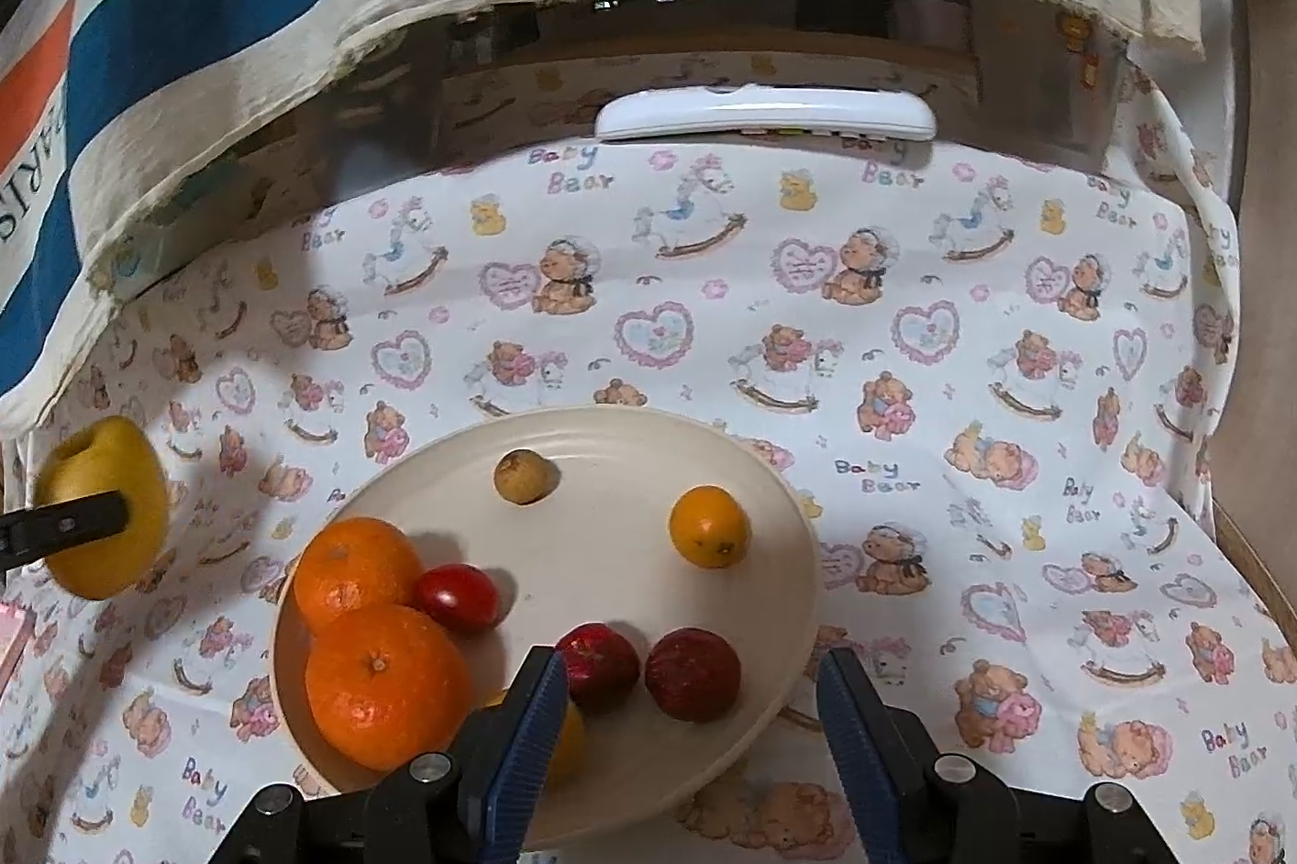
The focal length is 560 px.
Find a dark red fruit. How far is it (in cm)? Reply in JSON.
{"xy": [456, 595], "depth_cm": 17.1}
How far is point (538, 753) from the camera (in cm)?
8.9
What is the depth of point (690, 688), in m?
0.147
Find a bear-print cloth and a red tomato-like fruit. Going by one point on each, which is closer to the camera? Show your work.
Bear-print cloth: at (981, 359), depth ≈ 24.8 cm
Red tomato-like fruit: at (691, 673), depth ≈ 14.8 cm
Comparison: 14.8 < 24.8
Closer: red tomato-like fruit
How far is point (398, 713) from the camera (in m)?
0.124
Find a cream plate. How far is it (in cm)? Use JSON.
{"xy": [589, 553], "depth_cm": 21.2}
